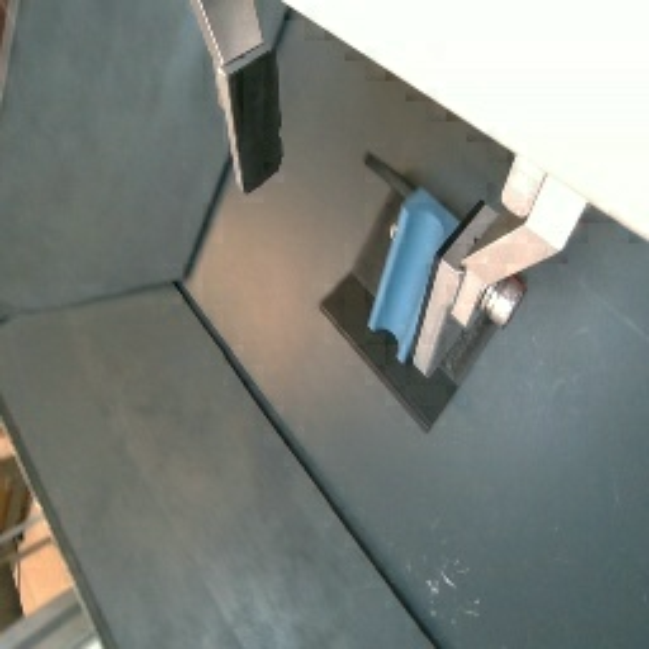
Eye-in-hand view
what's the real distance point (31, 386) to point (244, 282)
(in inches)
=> 9.7 in
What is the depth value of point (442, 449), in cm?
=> 33.5 cm
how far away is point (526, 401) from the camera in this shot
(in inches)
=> 11.8 in
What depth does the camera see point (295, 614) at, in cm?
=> 34.8 cm
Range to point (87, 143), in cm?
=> 40.0 cm
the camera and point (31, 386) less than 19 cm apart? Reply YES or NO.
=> NO
